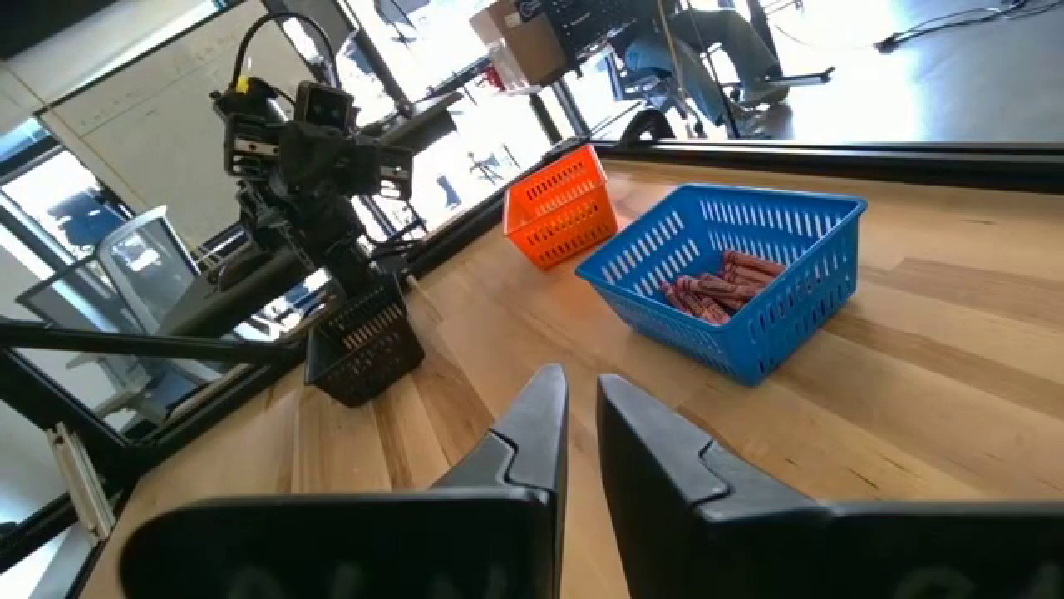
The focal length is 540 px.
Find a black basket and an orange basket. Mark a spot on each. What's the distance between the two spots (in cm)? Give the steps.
Black basket: at (363, 348), depth ≈ 49.0 cm
Orange basket: at (559, 218), depth ≈ 51.7 cm
Gap across the image ≈ 21.6 cm
Depth gap = 51.7 − 49.0 = 2.7 cm
Distance = √(gap across the image² + depth gap²) = √(21.6² + 2.7²) = 21.8 cm
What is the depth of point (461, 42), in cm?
324.5
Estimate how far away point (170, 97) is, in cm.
267.1
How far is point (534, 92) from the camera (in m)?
2.418
